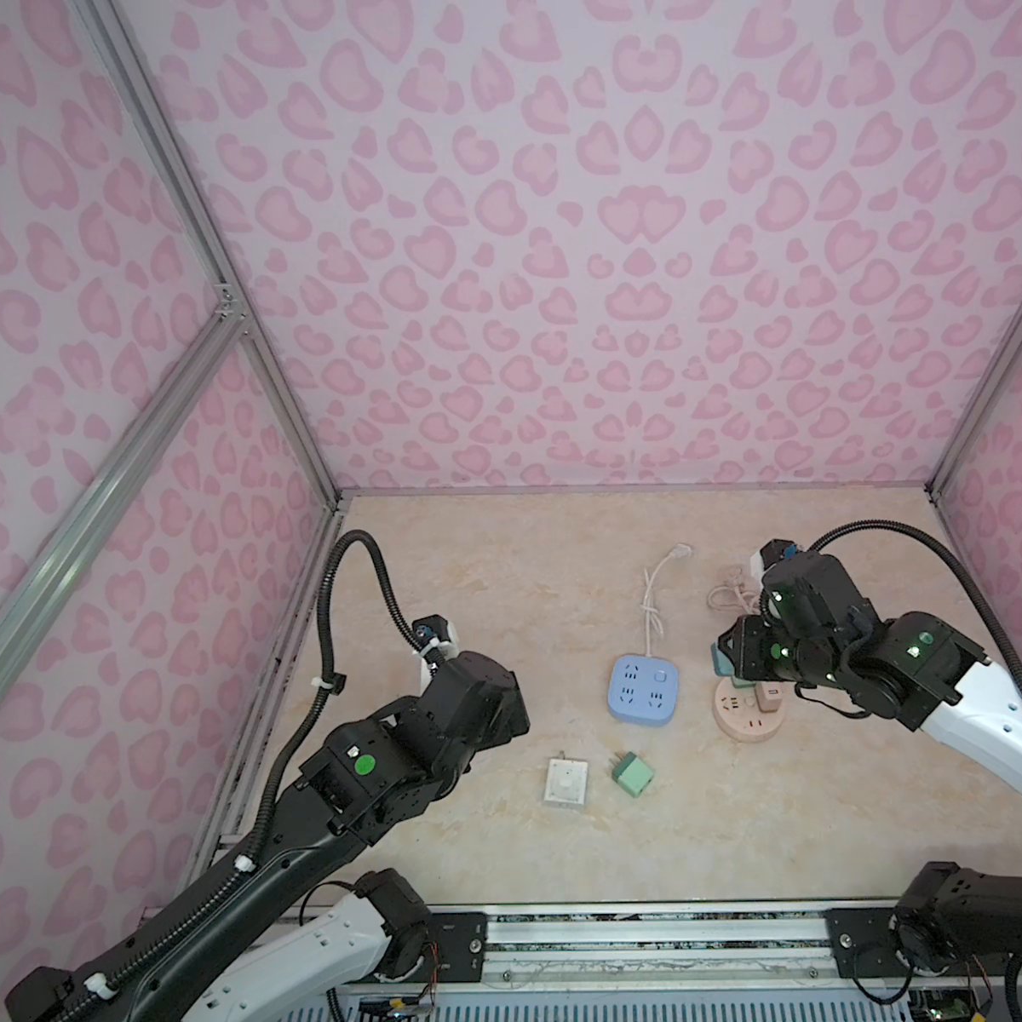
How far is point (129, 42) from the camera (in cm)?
71.6
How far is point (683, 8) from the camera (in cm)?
72.4
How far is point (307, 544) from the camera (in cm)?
120.7
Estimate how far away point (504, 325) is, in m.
1.008
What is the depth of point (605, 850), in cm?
82.3
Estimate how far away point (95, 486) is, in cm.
69.3
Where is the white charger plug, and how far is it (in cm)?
(565, 777), 85.3 cm
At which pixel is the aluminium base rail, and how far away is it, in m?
(688, 953), 0.759 m
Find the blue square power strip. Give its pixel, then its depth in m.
(645, 689), 0.935 m
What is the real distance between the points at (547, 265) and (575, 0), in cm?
30.1
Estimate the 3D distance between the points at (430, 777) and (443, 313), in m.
0.733
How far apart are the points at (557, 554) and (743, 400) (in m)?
0.426
